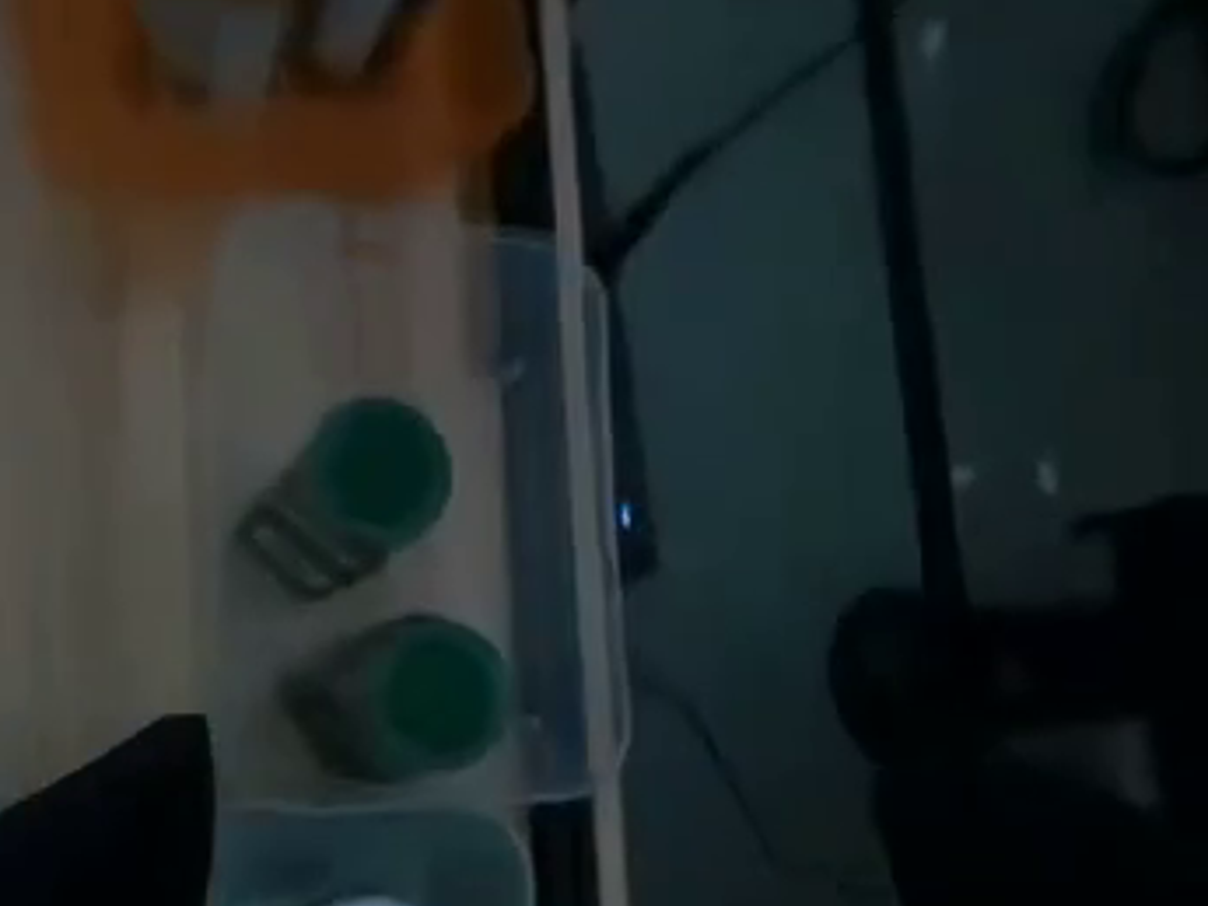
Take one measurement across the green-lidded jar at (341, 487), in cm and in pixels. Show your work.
Actual size: about 4.0 cm
Endpoints: (305, 451), (401, 548)
Size in the image = sqrt((401 - 305)^2 + (548 - 451)^2) = 136 px
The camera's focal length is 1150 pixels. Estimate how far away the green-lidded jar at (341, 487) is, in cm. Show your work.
Distance = focal length * actual size / size in the image = 1150 * 4.0 / 136 = 33.8 cm
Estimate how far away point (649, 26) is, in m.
1.569
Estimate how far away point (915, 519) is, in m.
1.608
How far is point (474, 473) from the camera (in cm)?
47.0
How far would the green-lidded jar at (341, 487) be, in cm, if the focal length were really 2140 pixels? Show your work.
Distance = focal length * actual size / size in the image = 2140 * 4.0 / 136 = 62.9 cm
